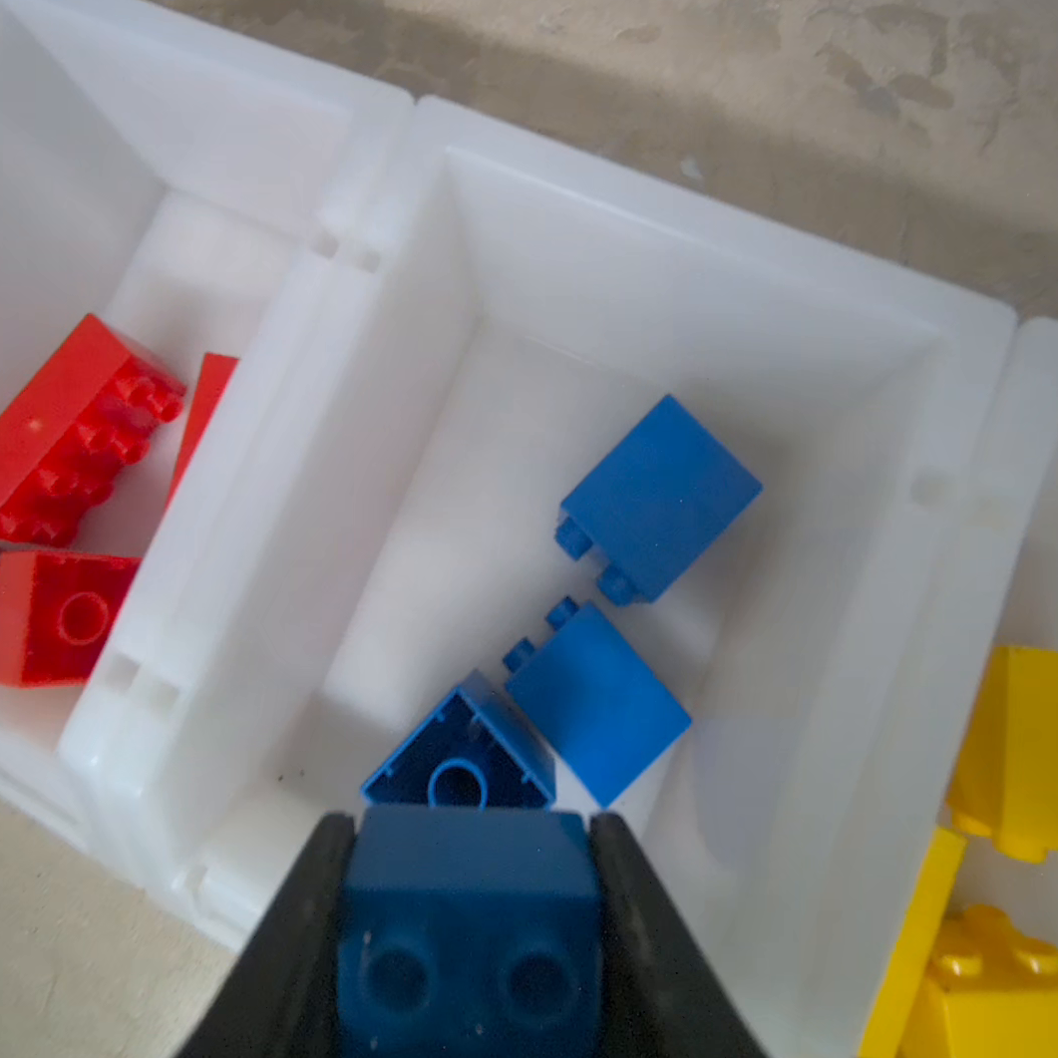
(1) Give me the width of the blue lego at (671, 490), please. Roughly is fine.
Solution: 4 cm
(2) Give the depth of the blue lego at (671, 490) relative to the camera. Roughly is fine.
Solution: 17 cm
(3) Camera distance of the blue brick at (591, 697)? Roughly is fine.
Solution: 17 cm
